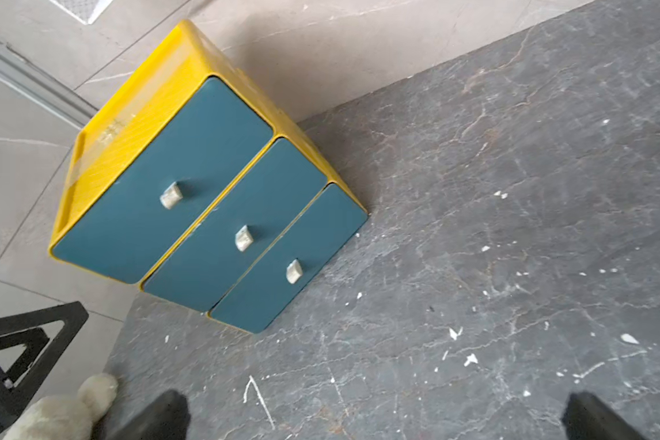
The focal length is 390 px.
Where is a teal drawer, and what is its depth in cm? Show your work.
Position in the image: (281, 182)
Edge pixels: (172, 301), (305, 157)
Span in pixels = √((305 - 172)² + (301 - 157)²) = 196 px
Real span ≈ 17.4 cm
Depth = focal length × real span / span in pixels = 390 × 17.4 / 196 = 34.6 cm
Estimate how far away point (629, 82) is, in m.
0.355
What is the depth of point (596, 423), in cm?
7.9
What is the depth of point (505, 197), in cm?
36.5
